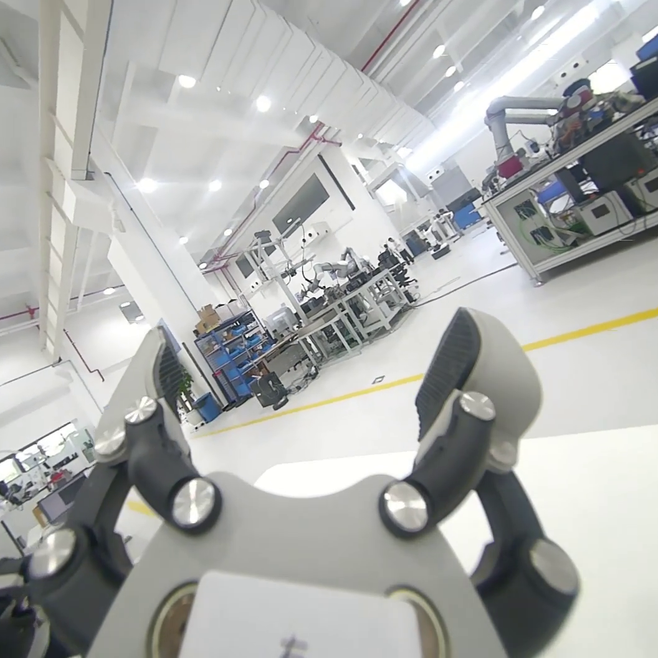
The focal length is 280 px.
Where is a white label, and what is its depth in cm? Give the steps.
Location: (241, 615)
Opposite edges: (190, 614), (415, 614)
Apparent size = 415 - 190 = 225 px
Physical size ≈ 3.4 cm
Distance from the camera = focal length · physical size / apparent size = 280 · 3.4 / 225 = 4.2 cm
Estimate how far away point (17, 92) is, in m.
3.522
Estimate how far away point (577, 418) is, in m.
1.149
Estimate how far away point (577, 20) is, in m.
4.131
